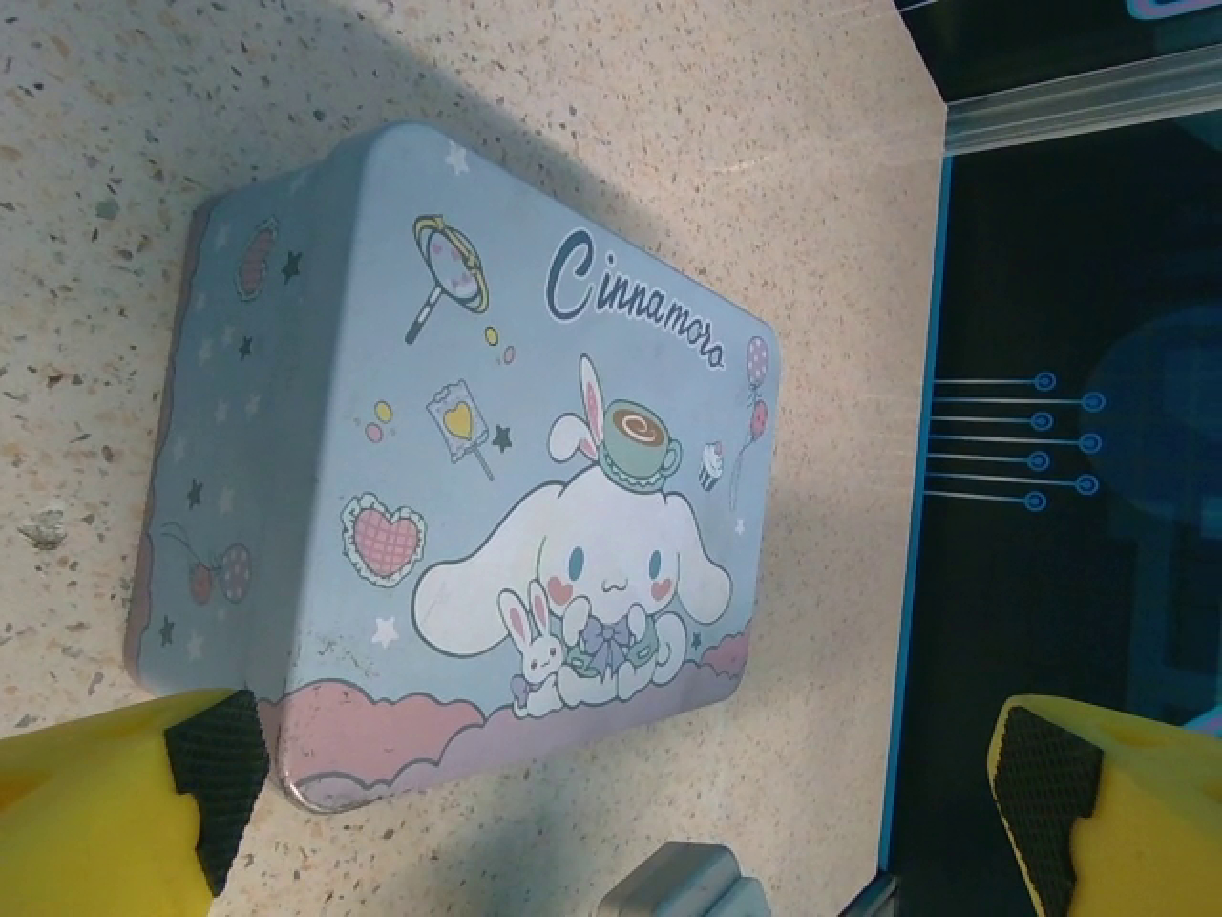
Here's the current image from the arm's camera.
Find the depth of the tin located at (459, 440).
approx. 15.1 centimeters

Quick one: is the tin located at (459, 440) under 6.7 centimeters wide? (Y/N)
N

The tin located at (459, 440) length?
approx. 18.2 centimeters

